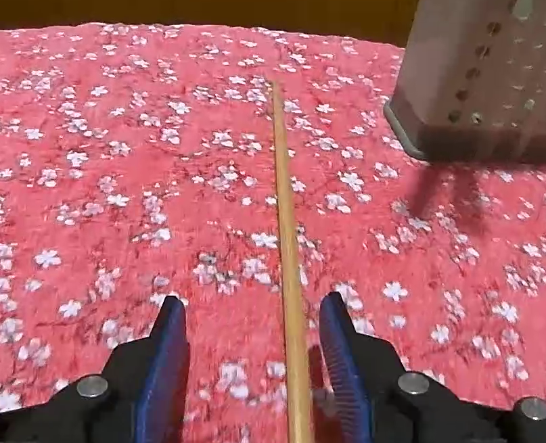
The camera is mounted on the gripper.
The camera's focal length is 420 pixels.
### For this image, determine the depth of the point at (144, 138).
21.4 cm

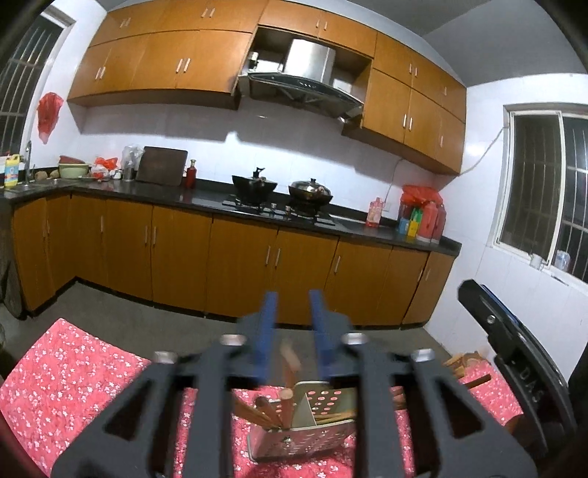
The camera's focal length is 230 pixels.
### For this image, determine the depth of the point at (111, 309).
109.5 cm

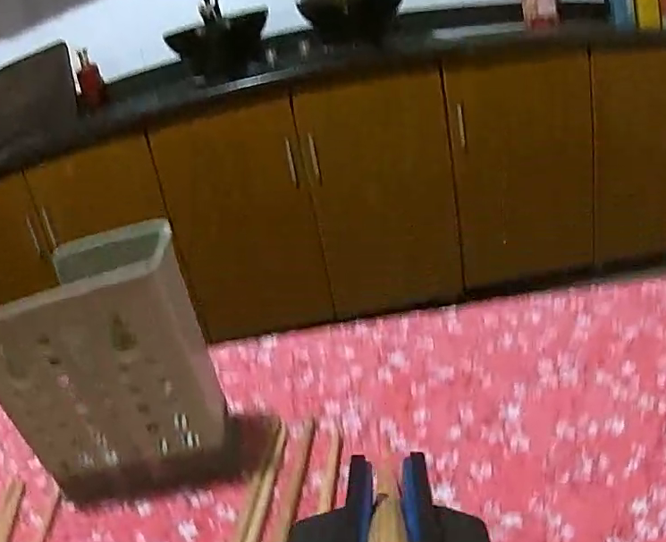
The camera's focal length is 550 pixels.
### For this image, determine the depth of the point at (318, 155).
137.5 cm

